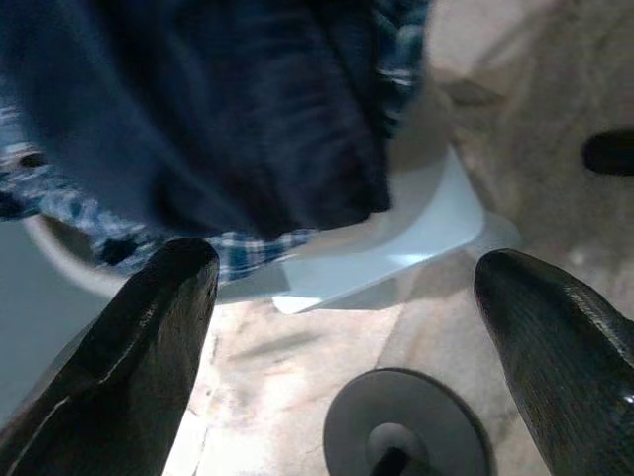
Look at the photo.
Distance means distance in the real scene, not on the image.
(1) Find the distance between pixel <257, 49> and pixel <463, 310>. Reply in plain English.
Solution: The 3D distance between pixel <257, 49> and pixel <463, 310> comes to 67 centimetres.
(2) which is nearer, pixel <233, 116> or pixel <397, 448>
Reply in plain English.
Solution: Weighing pixel <233, 116> against pixel <397, 448> for camera distance, the nearer is pixel <233, 116>.
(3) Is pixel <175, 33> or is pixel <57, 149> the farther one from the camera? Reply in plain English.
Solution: From the camera's viewpoint, the farther of pixel <175, 33> and pixel <57, 149> is pixel <57, 149>.
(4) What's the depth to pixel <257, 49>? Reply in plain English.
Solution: In camera coordinates, pixel <257, 49> has a depth of 12 centimetres.
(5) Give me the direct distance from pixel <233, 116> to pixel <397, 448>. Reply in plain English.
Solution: The real-world distance between pixel <233, 116> and pixel <397, 448> is approximately 74 centimetres.
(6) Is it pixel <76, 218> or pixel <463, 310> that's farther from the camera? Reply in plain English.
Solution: Ranking pixel <76, 218> and pixel <463, 310> by depth, the farther comes out as pixel <463, 310>.
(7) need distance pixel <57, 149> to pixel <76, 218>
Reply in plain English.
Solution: The real-world distance between pixel <57, 149> and pixel <76, 218> is approximately 9 centimetres.
